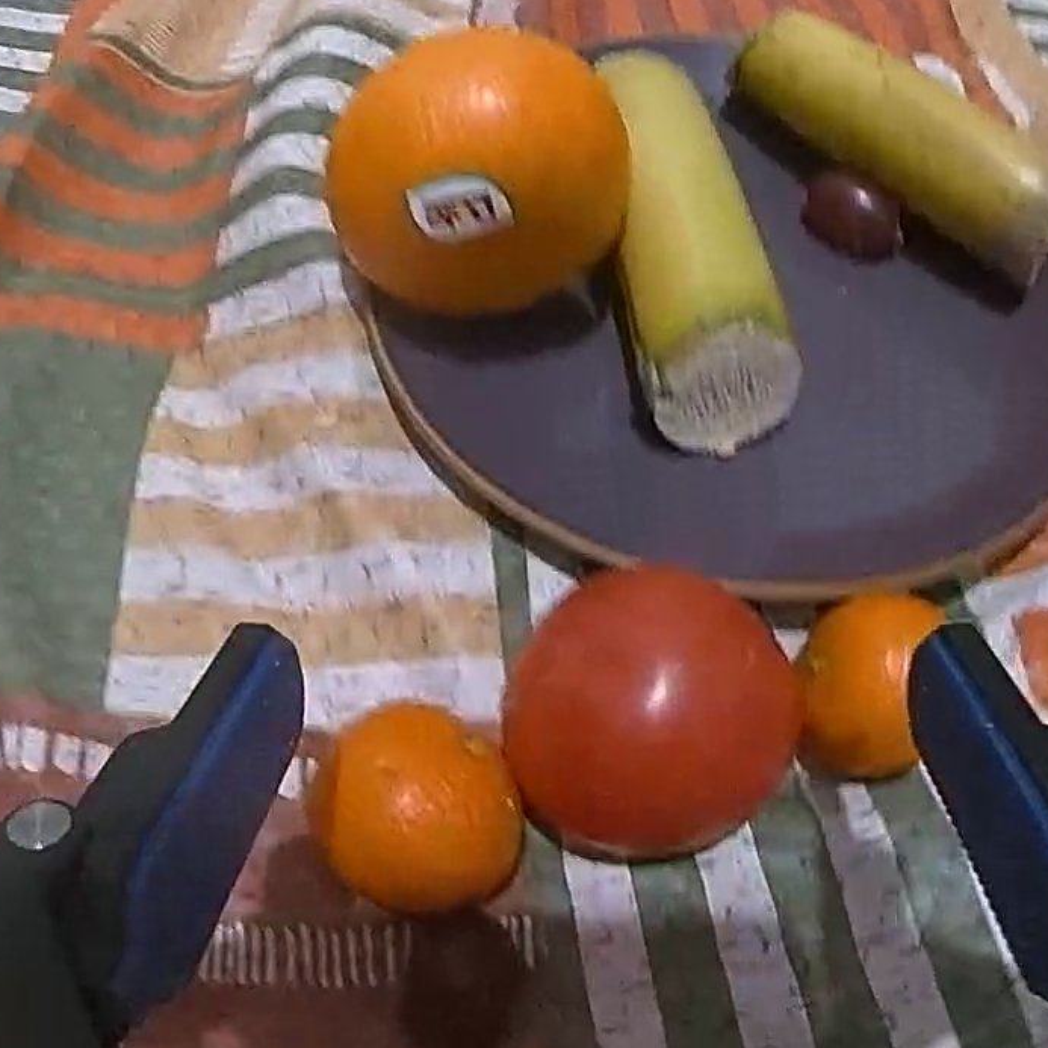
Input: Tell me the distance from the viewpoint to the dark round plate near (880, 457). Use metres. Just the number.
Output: 0.208
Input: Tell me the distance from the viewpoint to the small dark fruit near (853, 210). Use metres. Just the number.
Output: 0.240
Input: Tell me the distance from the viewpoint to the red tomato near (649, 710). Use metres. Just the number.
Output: 0.131
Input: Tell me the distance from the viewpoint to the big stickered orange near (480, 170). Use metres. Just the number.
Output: 0.173
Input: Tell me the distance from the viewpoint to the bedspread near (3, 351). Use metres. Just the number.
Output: 0.199
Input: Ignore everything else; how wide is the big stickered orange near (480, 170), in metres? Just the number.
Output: 0.064
